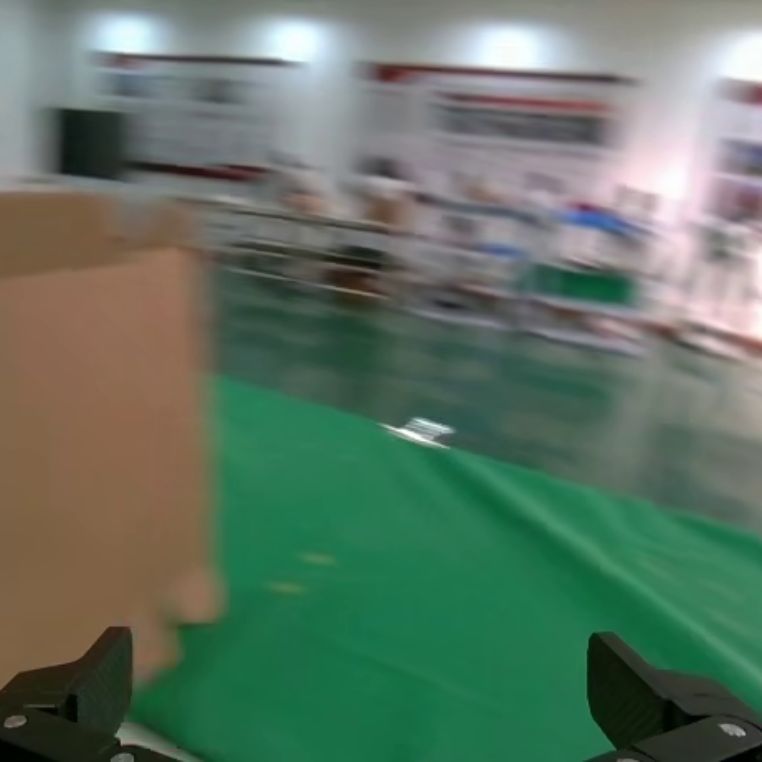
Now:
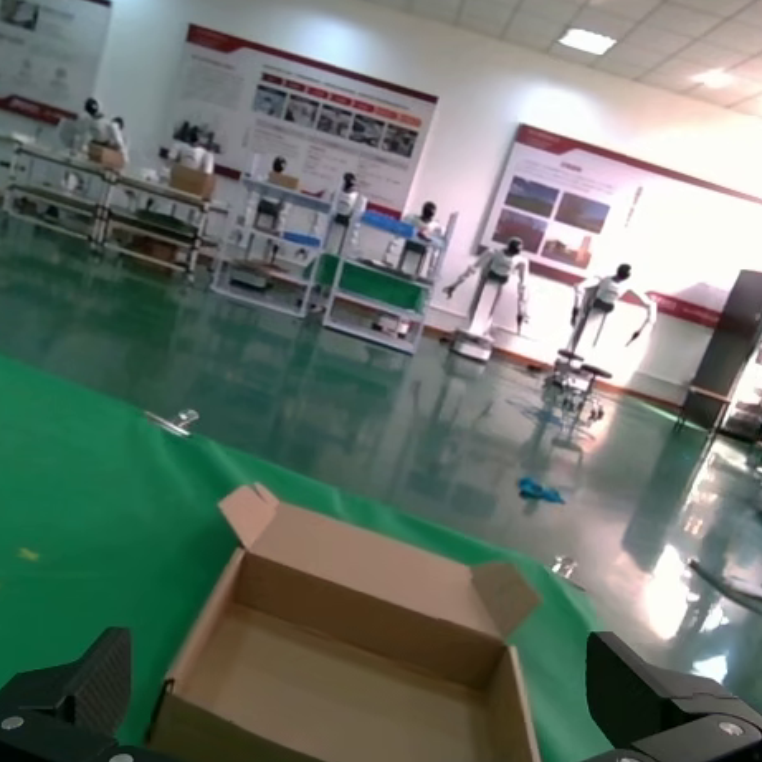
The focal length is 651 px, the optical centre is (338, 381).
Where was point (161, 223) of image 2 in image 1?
[359, 256]
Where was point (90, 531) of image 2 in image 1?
[367, 537]
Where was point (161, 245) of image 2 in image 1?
[361, 277]
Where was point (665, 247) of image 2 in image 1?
out of view
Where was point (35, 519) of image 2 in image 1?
[317, 528]
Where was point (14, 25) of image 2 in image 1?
[208, 102]
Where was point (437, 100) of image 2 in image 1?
[626, 78]
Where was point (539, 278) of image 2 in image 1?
out of view
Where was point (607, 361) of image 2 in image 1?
out of view
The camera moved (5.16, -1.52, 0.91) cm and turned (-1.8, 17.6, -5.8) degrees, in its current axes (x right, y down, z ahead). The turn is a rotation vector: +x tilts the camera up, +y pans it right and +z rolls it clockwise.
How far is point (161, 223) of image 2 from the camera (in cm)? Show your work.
Same point in image 1: (359, 256)
Lens distortion: small
Without the rotation = (359, 256) rotated by (1.8, -17.6, 5.8) degrees = (169, 222)
Shift in x = 169 - 161 = 8 px, too small to triangulate
Estimated depth ≈ 505.9 cm
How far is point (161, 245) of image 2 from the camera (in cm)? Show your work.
Same point in image 1: (361, 277)
Lens distortion: small
Without the rotation = (361, 277) rotated by (1.8, -17.6, 5.8) degrees = (169, 244)
Shift in x = 169 - 161 = 8 px, too small to triangulate
Estimated depth ≈ 524.3 cm
